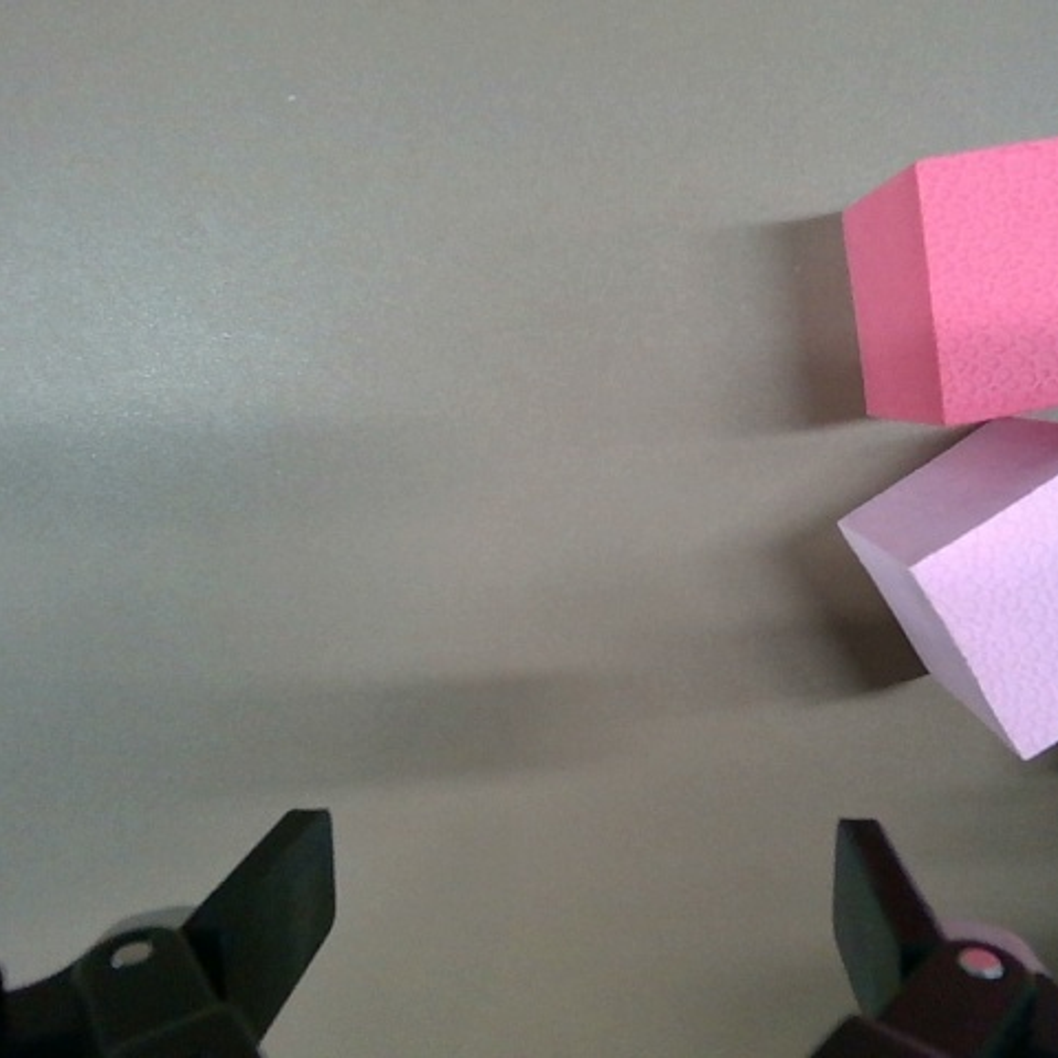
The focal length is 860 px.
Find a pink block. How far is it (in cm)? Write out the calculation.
Pixel: (1021, 274)
Edges: (1005, 148), (1049, 406)
Span in the image = √((1049 - 1005)² + (406 - 148)²) = 262 px
Actual span ≈ 5.8 cm
Distance from the camera = focal length · actual span / span in the image = 860 · 5.8 / 262 = 19.0 cm
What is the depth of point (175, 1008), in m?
0.09
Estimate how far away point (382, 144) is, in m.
0.24
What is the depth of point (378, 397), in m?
0.25
